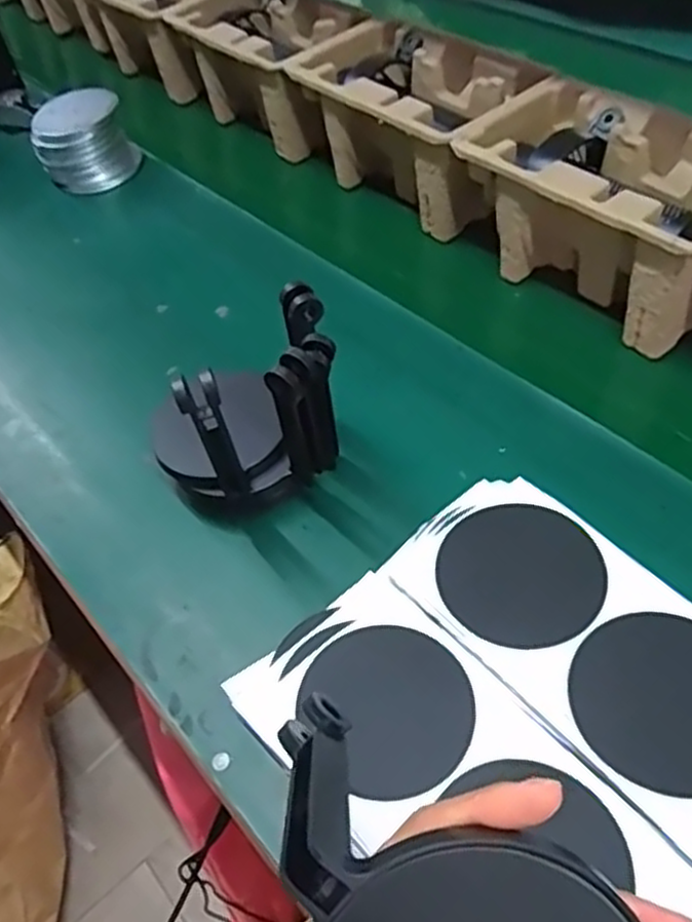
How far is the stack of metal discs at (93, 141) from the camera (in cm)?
81.5
